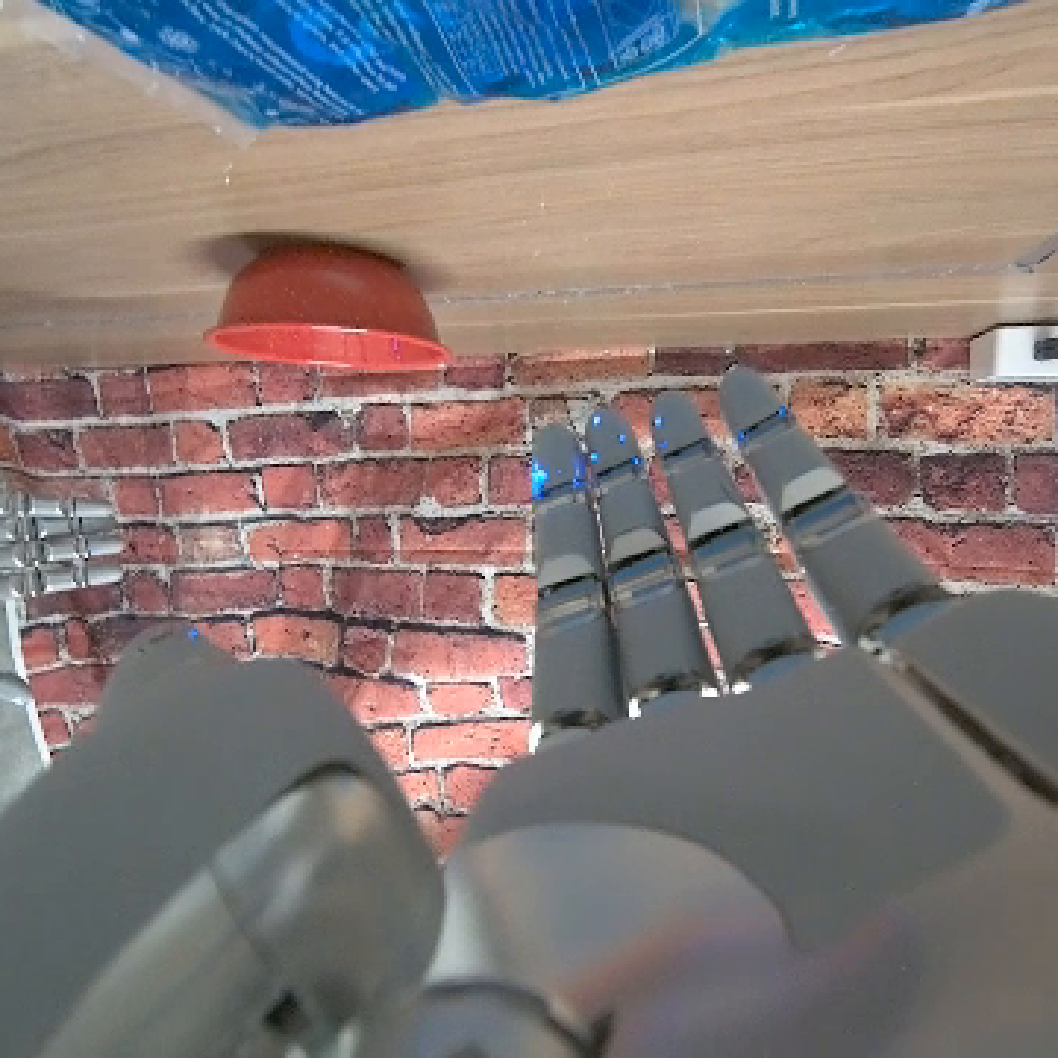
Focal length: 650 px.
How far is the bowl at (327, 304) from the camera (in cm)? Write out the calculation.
Actual size ≈ 12.2 cm
Edges: (229, 292), (430, 313)
Size in the image = √((430 − 229)² + (313 − 292)²) = 202 px
Distance = focal length × actual size ÷ size in the image = 650 × 12.2 ÷ 202 = 39.3 cm
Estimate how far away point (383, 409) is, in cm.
87.8
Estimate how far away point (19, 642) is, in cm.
96.7
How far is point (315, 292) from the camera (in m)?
0.390
